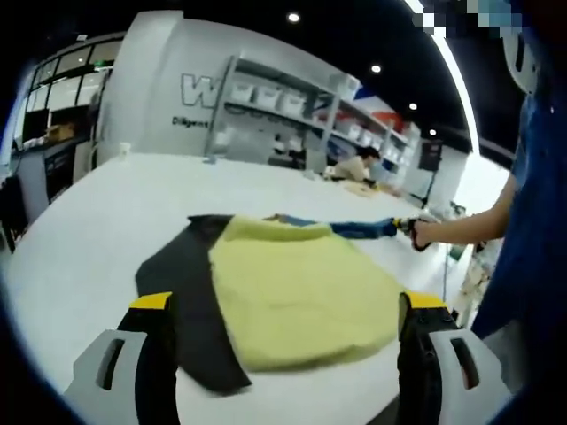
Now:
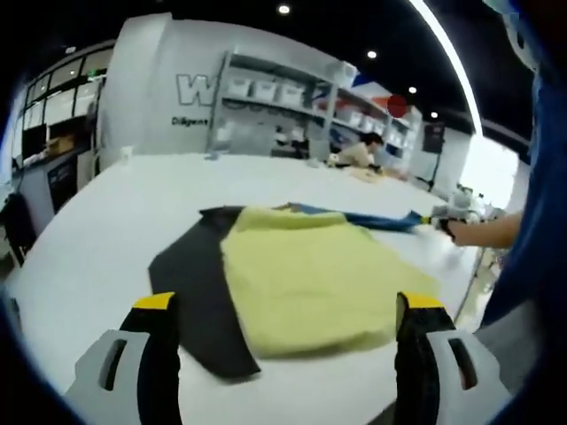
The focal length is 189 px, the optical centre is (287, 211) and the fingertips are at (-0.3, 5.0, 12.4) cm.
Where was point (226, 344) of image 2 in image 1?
[215, 356]
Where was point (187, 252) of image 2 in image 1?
[174, 260]
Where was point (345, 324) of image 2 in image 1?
[333, 337]
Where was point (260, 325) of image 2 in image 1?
[249, 337]
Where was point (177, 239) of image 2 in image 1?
[165, 245]
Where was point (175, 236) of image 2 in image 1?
[163, 243]
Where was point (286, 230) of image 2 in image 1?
[274, 241]
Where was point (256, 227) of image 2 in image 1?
[244, 237]
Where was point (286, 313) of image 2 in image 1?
[275, 326]
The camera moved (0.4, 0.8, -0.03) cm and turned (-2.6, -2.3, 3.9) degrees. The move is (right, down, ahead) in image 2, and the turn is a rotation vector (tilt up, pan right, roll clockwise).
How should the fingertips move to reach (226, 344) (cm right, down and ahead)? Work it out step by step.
In image 1: (215, 356)
Lens distortion: too large to triangulate
Depth ≈ 15.5 cm
Right of the camera ≈ -6.5 cm
Down from the camera ≈ 14.0 cm
From the fingertips = (right, down, depth) - fingertips = (-6.5, 14.0, 15.5) - (-0.3, 5.0, 12.4) = (-6.2, 9.0, 3.1) cm
Between the fingers? no
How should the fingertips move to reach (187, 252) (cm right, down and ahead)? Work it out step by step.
In image 1: (174, 260)
Lens distortion: too large to triangulate
Depth ≈ 26.9 cm
Right of the camera ≈ -16.2 cm
Down from the camera ≈ 6.6 cm
From the fingertips = (right, down, depth) - fingertips = (-16.2, 6.6, 26.9) - (-0.3, 5.0, 12.4) = (-15.9, 1.6, 14.5) cm
Between the fingers? no
